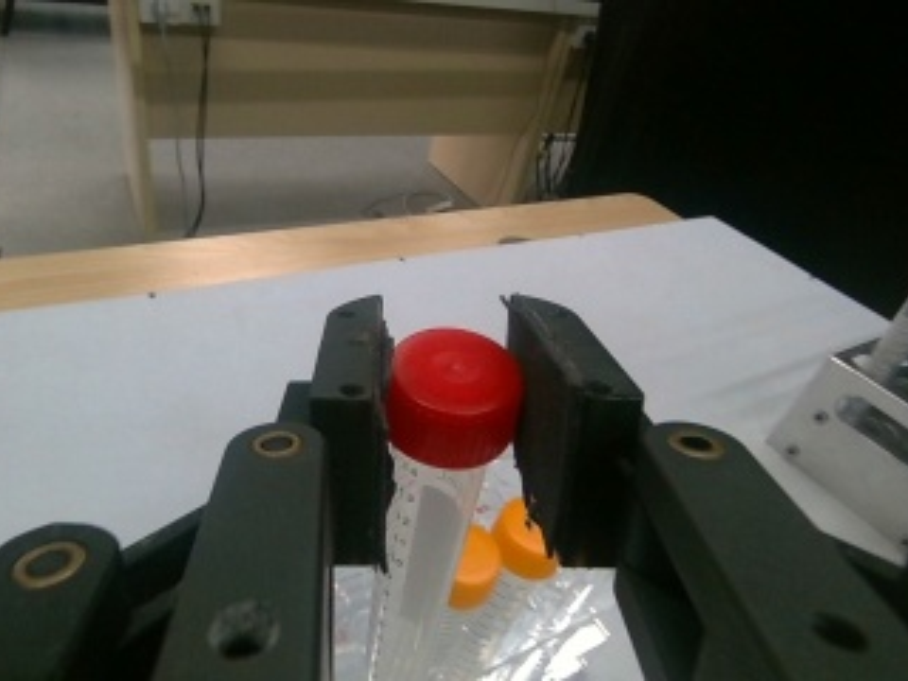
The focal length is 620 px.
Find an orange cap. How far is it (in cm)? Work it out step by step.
Location: (526, 543)
Edges: (503, 512), (538, 577)
Apparent size = √((538 - 503)² + (577 - 512)²) = 74 px
Actual size ≈ 1.9 cm
Distance from the camera = focal length · actual size / apparent size = 620 · 1.9 / 74 = 15.9 cm
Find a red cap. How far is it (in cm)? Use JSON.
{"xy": [455, 375], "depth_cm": 9.7}
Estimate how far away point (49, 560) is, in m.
0.058
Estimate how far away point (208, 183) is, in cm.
204.2
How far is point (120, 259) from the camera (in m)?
0.489
